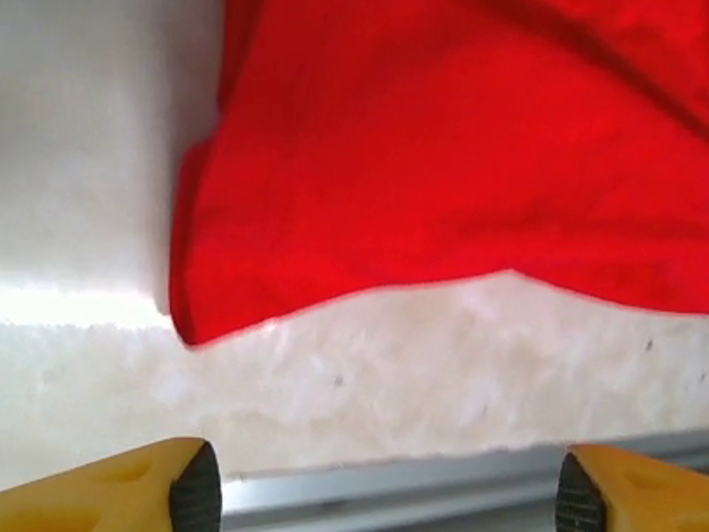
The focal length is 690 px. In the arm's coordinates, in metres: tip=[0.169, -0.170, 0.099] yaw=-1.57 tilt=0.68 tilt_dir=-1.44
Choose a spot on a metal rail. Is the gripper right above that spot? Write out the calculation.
Metal rail: pixel (394, 489)
Going straight down, the gripper lands at: (154, 265)
Offset right in the image ~ 0.071 m
Offset up in the image ~ -0.104 m
Image right, in the arm's axes = (cos(yaw), sin(yaw)) = (cos(-1.57), sin(-1.57)) = (0.001, -1.000)
Image up, in the arm's axes = (-sin(yaw), cos(yaw)) = (1.000, 0.001)
Move = offset right * image right + offset up * image up = 0.071 * (0.001, -1.000) + (-0.104) * (1.000, 0.001) = (-0.104, -0.071) m
Target = tip + move = (0.169, -0.170) + (-0.104, -0.071) = (0.065, -0.241) m
Distance to move = sqrt((-0.104)**2 + (-0.071)**2) = 0.126 m
Lined up (within 0.02 m)? 0.126 >= 0.02, so no
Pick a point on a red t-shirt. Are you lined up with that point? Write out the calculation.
Red t-shirt: pixel (534, 60)
Going straight down, the gripper lands at: (154, 265)
Offset right in the image ~ 0.101 m
Offset up in the image ~ 0.039 m
Image right, in the arm's axes = (cos(yaw), sin(yaw)) = (cos(-1.57), sin(-1.57)) = (0.001, -1.000)
Image up, in the arm's axes = (-sin(yaw), cos(yaw)) = (1.000, 0.001)
Move = offset right * image right + offset up * image up = 0.101 * (0.001, -1.000) + 0.039 * (1.000, 0.001) = (0.039, -0.101) m
Target = tip + move = (0.169, -0.170) + (0.039, -0.101) = (0.208, -0.271) m
Distance to move = sqrt(0.039**2 + (-0.101)**2) = 0.108 m
Lined up (within 0.02 m)? 0.108 >= 0.02, so no
